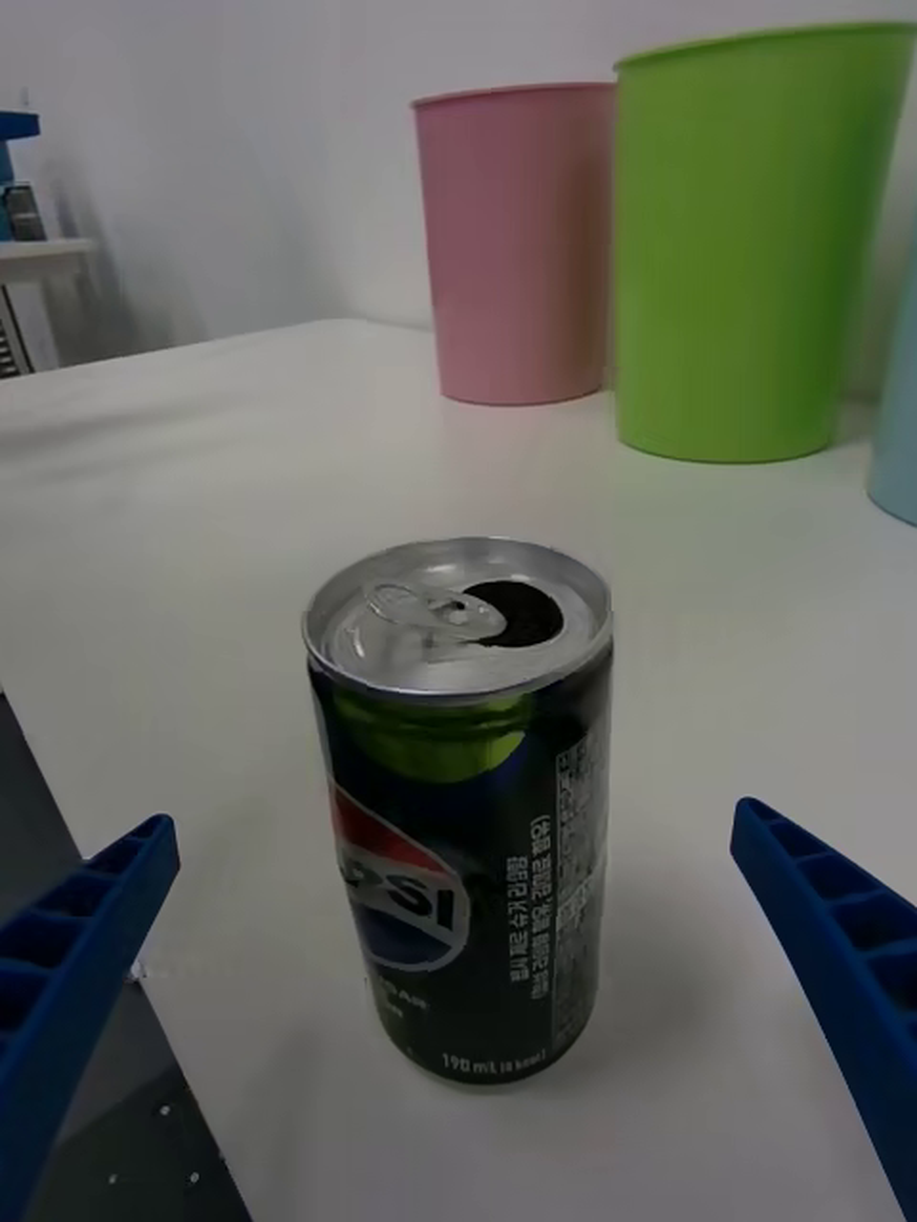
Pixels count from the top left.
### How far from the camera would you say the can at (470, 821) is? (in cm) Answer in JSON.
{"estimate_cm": 11.7}

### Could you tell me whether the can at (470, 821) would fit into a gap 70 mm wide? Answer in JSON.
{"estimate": true}

